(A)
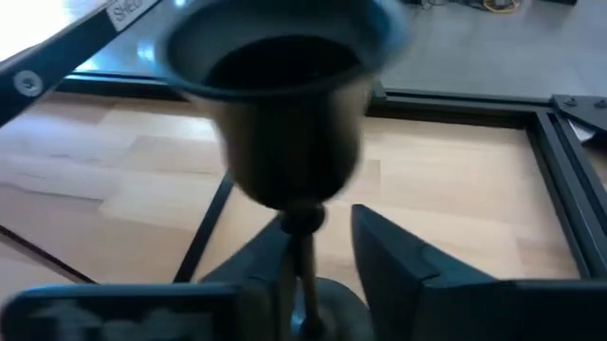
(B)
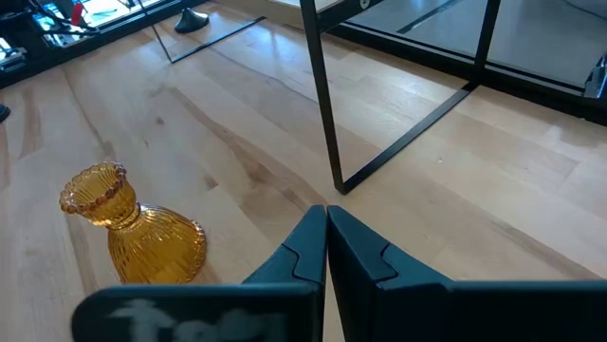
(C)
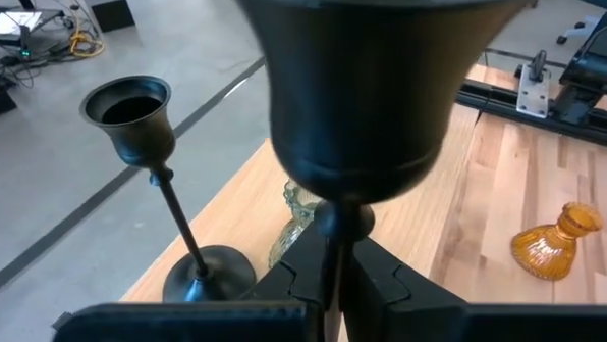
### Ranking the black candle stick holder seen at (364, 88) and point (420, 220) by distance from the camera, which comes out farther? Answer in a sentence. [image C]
My answer is point (420, 220).

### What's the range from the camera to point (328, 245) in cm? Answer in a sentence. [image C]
I'd say 8.0 cm.

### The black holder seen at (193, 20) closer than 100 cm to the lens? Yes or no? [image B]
Yes.

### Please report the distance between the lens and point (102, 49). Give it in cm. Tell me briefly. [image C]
About 257.8 cm.

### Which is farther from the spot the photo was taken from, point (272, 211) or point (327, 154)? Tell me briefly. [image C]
point (272, 211)

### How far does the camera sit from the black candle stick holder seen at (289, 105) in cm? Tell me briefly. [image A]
Around 5.4 cm.

